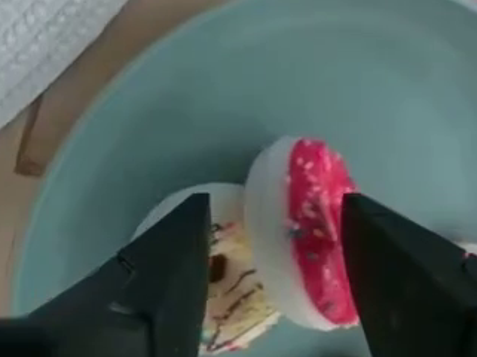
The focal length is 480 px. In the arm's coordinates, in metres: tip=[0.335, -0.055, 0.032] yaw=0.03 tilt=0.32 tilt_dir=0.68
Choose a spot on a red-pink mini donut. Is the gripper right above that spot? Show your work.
Red-pink mini donut: pixel (309, 228)
Going straight down, the gripper lands at: (280, 217)
Offset right in the image ~ 0.006 m
Offset up in the image ~ -0.002 m
Image right, in the arm's axes = (cos(yaw), sin(yaw)) = (cos(0.03), sin(0.03)) = (1.000, 0.030)
Image up, in the arm's axes = (-sin(yaw), cos(yaw)) = (-0.030, 1.000)
Move = offset right * image right + offset up * image up = 0.006 * (1.000, 0.030) + (-0.002) * (-0.030, 1.000) = (0.006, -0.002) m
Target = tip + move = (0.335, -0.055) + (0.006, -0.002) = (0.341, -0.057) m
Distance to move = sqrt(0.006**2 + (-0.002)**2) = 0.006 m
Lined up (within 0.02 m)? 0.006 < 0.02, so yes
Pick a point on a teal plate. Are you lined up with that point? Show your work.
Teal plate: pixel (421, 81)
Going straight down, the gripper lands at: (280, 217)
Offset right in the image ~ 0.055 m
Offset up in the image ~ 0.029 m
Image right, in the arm's axes = (cos(yaw), sin(yaw)) = (cos(0.03), sin(0.03)) = (1.000, 0.030)
Image up, in the arm's axes = (-sin(yaw), cos(yaw)) = (-0.030, 1.000)
Move = offset right * image right + offset up * image up = 0.055 * (1.000, 0.030) + 0.029 * (-0.030, 1.000) = (0.054, 0.031) m
Target = tip + move = (0.335, -0.055) + (0.054, 0.031) = (0.389, -0.024) m
Distance to move = sqrt(0.054**2 + 0.031**2) = 0.062 m
Lined up (within 0.02 m)? 0.062 >= 0.02, so no
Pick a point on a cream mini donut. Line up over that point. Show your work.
Cream mini donut: pixel (228, 274)
Going straight down, the gripper lands at: (280, 217)
Offset right in the image ~ -0.010 m
Offset up in the image ~ -0.020 m
Image right, in the arm's axes = (cos(yaw), sin(yaw)) = (cos(0.03), sin(0.03)) = (1.000, 0.030)
Image up, in the arm's axes = (-sin(yaw), cos(yaw)) = (-0.030, 1.000)
Move = offset right * image right + offset up * image up = -0.010 * (1.000, 0.030) + (-0.020) * (-0.030, 1.000) = (-0.009, -0.020) m
Target = tip + move = (0.335, -0.055) + (-0.009, -0.020) = (0.326, -0.075) m
Distance to move = sqrt((-0.009)**2 + (-0.020)**2) = 0.022 m
Already lined up (within 0.02 m)? 0.022 >= 0.02, so no
